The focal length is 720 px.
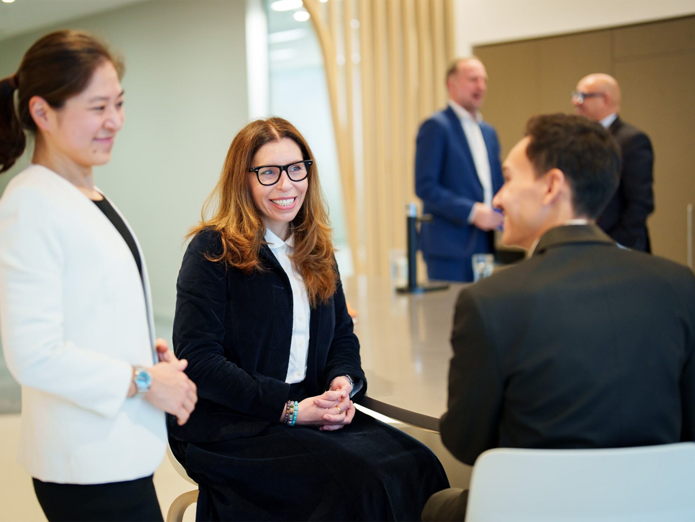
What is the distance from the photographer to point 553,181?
4.57 ft

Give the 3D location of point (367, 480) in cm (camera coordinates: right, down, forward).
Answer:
(5, 53, 174)

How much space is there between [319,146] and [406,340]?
162 inches

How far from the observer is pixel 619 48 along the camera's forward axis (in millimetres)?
5448

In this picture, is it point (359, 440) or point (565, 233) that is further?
point (359, 440)

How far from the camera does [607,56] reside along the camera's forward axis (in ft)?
18.1

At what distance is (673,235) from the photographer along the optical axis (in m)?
5.27

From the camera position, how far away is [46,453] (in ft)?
4.43

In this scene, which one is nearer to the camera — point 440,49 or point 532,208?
point 532,208

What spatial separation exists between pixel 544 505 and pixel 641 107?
4.78 meters

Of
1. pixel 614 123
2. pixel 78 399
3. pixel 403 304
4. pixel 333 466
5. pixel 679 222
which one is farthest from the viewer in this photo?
pixel 679 222

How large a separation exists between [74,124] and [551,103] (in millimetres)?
5045

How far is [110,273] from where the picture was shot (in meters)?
1.36

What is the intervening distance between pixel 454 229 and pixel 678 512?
3014mm

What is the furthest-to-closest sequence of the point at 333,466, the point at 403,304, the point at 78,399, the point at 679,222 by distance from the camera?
1. the point at 679,222
2. the point at 403,304
3. the point at 333,466
4. the point at 78,399

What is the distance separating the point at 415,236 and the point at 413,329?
2.85ft

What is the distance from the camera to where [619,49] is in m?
5.45

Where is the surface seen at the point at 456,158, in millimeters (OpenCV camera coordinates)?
(638, -599, 4243)

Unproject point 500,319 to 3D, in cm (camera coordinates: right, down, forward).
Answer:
(27, 10, 128)

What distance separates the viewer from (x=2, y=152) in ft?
4.49

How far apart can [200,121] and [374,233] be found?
1.72 metres

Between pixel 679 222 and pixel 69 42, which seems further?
pixel 679 222

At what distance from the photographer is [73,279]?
1320mm
